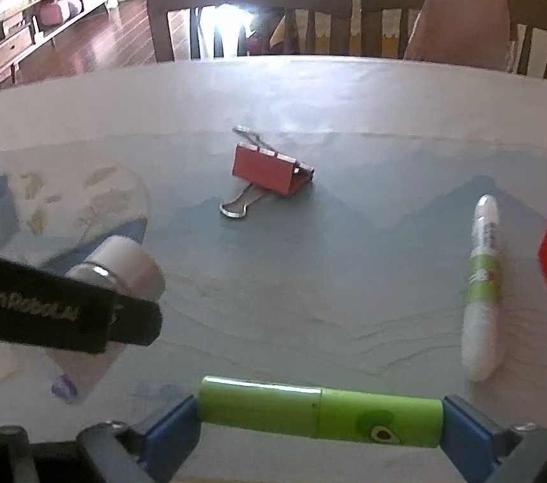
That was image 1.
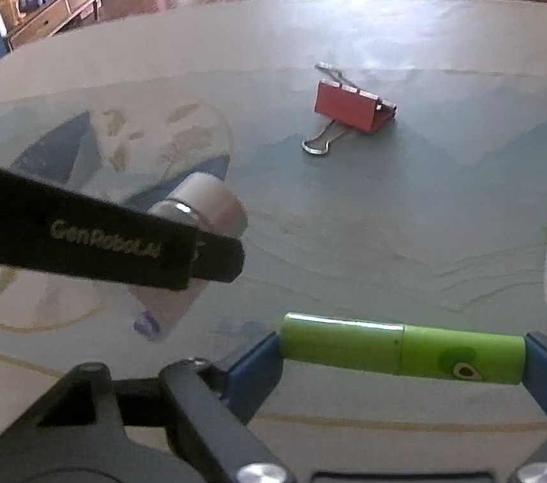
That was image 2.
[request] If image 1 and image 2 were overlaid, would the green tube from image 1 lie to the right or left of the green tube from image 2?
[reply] Left.
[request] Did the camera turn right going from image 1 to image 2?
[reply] No.
